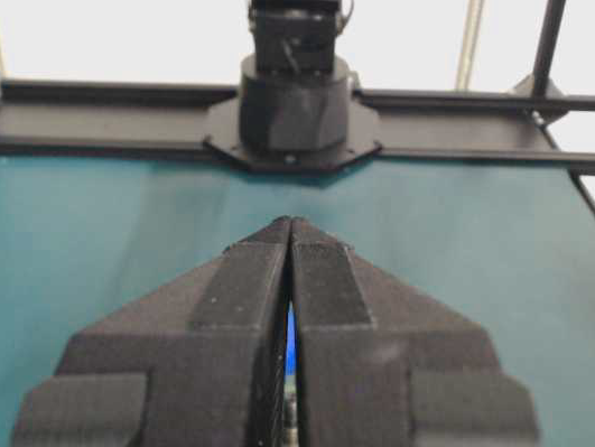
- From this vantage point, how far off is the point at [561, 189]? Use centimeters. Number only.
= 76.5
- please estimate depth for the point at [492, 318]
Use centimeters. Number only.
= 58.1
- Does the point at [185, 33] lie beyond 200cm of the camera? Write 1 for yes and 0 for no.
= 0
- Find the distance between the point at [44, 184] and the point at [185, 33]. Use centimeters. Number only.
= 56.7
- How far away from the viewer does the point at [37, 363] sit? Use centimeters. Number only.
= 53.2
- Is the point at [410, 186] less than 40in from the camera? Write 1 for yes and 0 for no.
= 1
